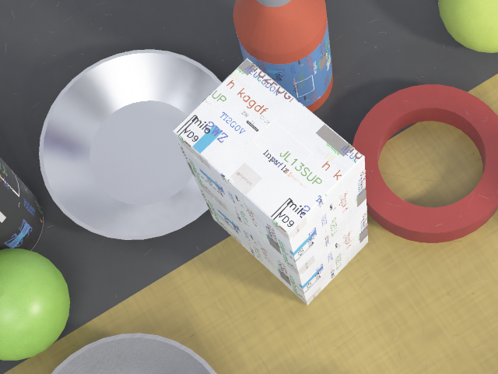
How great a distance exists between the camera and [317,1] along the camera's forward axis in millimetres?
714

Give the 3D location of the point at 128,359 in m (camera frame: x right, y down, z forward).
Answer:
(-0.083, 0.118, 0.738)

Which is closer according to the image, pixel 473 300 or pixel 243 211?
pixel 243 211

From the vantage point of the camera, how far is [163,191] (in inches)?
31.42

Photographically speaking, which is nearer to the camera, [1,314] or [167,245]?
[1,314]

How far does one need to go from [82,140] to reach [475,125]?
0.961 feet

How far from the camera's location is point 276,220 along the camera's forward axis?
1.990 ft

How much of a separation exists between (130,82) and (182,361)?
226 mm

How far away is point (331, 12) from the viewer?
0.838 m

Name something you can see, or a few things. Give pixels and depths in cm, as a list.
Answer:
- plate (125, 145): 81.5 cm
- box (278, 179): 61.5 cm

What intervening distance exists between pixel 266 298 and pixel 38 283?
0.526 ft

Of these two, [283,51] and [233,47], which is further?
[233,47]

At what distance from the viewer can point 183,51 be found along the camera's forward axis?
0.841 metres

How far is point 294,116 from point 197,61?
0.657 feet

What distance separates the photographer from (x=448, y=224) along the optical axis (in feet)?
2.438

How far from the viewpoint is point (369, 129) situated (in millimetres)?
774

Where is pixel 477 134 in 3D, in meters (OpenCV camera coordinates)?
(0.163, -0.038, 0.768)

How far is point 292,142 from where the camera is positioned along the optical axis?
2.041 ft
